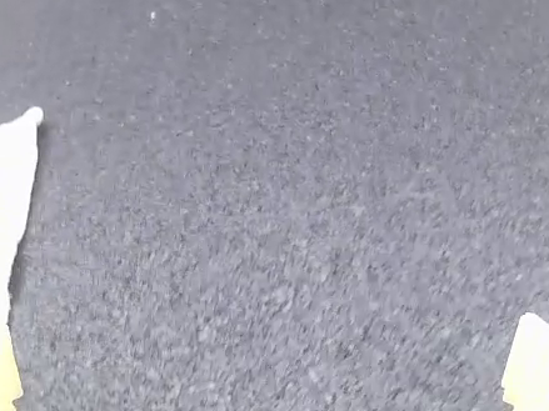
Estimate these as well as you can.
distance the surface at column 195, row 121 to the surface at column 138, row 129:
3 cm.
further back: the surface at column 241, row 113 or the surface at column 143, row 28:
The surface at column 143, row 28.
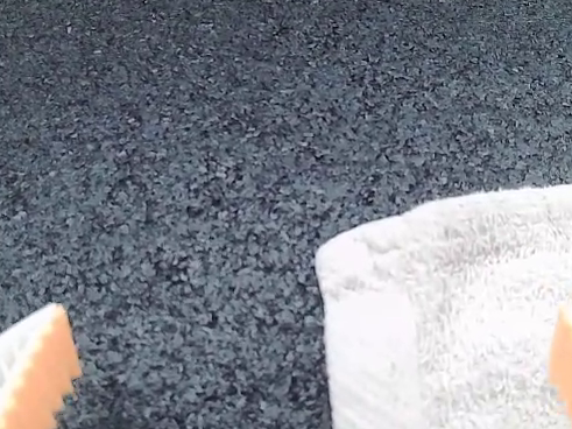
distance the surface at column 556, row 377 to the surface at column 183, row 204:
9 cm.
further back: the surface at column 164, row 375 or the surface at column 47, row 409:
The surface at column 164, row 375.
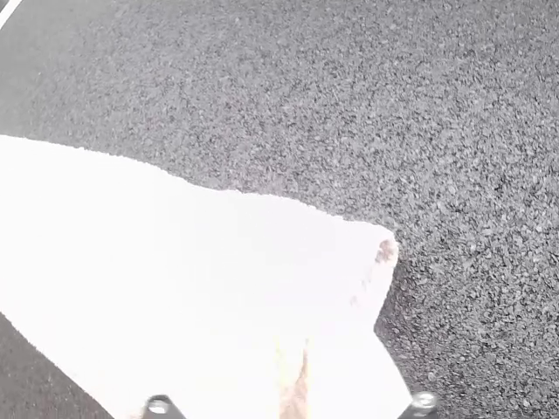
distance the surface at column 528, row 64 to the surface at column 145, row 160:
18 cm.
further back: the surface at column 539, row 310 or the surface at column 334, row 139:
The surface at column 334, row 139.
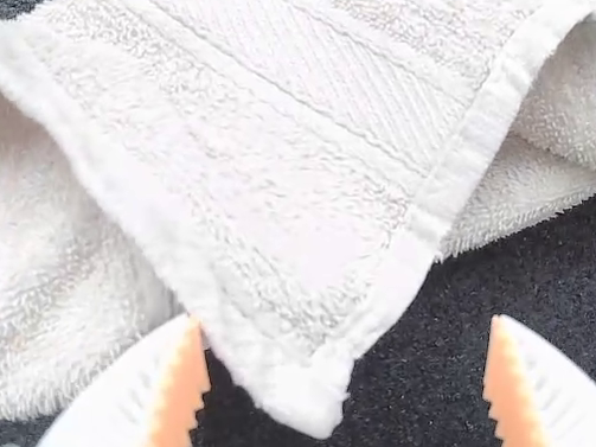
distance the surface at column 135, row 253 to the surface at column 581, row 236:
15 cm.
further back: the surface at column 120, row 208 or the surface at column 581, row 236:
The surface at column 581, row 236.
